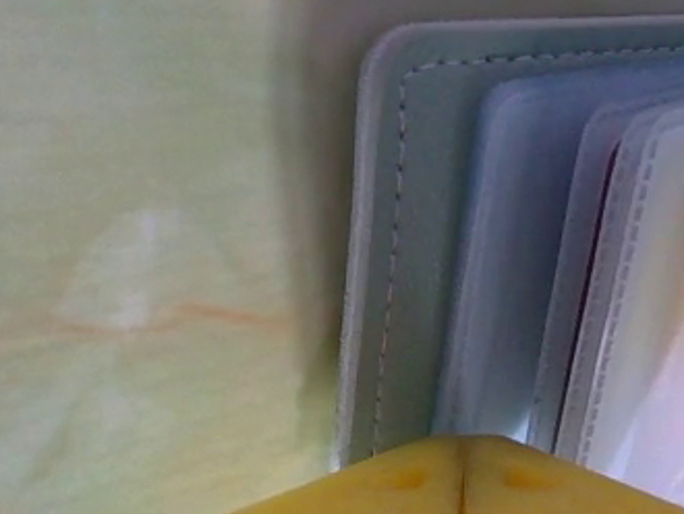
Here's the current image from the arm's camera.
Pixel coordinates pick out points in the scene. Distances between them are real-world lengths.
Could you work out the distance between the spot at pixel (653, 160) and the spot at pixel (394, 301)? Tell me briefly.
Roughly 30 millimeters.

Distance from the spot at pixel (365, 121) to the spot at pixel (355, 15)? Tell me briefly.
10 millimeters

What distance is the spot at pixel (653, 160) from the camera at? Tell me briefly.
The depth is 74 millimeters.

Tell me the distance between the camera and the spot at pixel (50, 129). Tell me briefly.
65 millimeters, roughly.

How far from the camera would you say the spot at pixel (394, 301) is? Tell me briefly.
86 millimeters or so.

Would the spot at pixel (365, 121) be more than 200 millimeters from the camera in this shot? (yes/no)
No

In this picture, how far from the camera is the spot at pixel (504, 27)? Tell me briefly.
Somewhere near 78 millimeters.

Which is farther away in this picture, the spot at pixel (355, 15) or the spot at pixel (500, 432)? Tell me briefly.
The spot at pixel (500, 432) is more distant.

